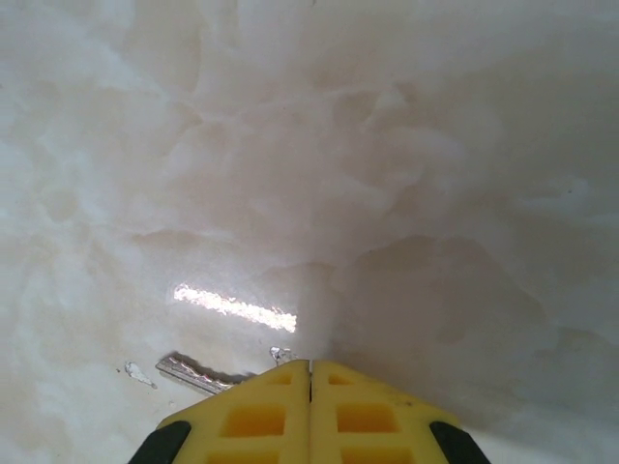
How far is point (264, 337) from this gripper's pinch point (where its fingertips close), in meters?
0.02

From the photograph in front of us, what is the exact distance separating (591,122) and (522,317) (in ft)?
0.14

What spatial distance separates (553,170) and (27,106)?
5.29 inches

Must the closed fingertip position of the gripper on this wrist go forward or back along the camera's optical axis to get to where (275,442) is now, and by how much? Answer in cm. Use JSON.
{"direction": "back", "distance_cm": 3.5}

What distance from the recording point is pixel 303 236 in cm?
9.4

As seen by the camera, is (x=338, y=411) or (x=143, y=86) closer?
(x=338, y=411)

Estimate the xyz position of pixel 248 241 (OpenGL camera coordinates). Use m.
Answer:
(-0.016, -0.001, -0.098)

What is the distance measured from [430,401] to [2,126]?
142 millimetres

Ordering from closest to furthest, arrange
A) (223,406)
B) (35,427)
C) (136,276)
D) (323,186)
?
1. (223,406)
2. (323,186)
3. (136,276)
4. (35,427)

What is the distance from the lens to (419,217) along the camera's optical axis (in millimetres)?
85

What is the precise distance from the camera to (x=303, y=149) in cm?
8.9

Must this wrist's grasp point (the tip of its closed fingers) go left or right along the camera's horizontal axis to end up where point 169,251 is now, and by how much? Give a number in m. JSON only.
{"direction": "left", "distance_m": 0.039}

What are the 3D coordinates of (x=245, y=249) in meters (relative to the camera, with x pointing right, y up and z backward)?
(-0.017, -0.004, -0.099)

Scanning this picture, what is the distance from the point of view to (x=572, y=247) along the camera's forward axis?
3.09 inches

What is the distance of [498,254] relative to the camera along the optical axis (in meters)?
0.08

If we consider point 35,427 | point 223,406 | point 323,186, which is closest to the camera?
point 223,406

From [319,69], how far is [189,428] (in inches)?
2.95

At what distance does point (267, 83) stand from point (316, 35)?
15mm

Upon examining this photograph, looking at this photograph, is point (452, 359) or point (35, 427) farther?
point (35, 427)

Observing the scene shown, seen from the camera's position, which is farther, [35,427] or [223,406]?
[35,427]

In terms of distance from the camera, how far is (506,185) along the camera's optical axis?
0.260 feet

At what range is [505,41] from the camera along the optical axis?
7.3cm

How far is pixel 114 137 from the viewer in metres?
0.10

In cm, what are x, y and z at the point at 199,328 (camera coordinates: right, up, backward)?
(-3.1, -2.6, -10.8)

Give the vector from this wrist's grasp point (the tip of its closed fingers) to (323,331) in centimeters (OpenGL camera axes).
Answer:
(0.3, 1.1, -0.5)

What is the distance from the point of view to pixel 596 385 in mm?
84
